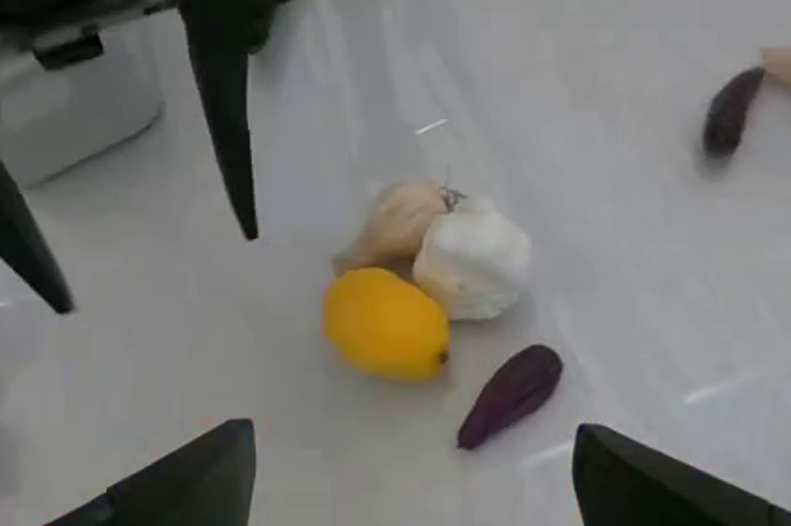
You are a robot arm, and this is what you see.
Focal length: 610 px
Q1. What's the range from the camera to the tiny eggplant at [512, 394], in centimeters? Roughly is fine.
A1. Approx. 27 centimeters.

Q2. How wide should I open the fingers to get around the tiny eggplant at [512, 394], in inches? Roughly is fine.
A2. Approx. 1 inch.

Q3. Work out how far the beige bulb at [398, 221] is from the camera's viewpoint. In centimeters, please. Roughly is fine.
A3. Approx. 30 centimeters.

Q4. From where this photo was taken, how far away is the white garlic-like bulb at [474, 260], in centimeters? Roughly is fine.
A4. Approx. 27 centimeters.

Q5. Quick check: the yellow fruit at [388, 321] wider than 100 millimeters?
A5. No.

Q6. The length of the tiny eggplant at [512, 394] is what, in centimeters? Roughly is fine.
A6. Approx. 6 centimeters.

